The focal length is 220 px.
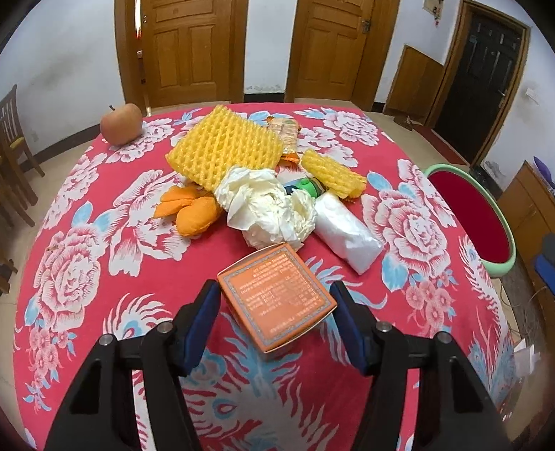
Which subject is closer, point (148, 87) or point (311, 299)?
point (311, 299)

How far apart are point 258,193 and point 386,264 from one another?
127mm

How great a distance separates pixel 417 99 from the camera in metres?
1.847

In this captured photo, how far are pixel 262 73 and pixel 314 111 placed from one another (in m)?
1.481

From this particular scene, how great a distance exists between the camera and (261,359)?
120 mm

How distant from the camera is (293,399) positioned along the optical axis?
0.104m

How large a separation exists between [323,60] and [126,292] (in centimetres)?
228.7

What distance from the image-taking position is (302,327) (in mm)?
92

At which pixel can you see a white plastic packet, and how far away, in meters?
[348, 230], 0.158 meters

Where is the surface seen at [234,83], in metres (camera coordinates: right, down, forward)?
(-0.345, -1.134, 1.457)

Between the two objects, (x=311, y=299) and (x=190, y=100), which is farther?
(x=190, y=100)

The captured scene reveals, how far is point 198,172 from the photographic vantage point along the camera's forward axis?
15.9cm

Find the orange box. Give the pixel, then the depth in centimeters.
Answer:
(277, 301), 10.0 centimeters

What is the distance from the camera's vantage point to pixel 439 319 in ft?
0.460

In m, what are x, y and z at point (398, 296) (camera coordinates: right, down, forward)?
(0.100, 0.058, 0.154)

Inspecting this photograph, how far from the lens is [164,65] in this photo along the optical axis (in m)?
1.326

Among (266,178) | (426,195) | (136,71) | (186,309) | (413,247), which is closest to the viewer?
(186,309)

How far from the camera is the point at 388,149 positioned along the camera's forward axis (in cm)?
31.2

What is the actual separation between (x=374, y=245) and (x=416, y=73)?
2606 mm

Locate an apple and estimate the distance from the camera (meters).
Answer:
(120,124), 0.229 meters

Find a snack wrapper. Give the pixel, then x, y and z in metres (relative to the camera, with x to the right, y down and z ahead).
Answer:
[283,131], at (0.008, -0.119, 0.258)

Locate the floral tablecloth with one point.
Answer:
(88, 220)
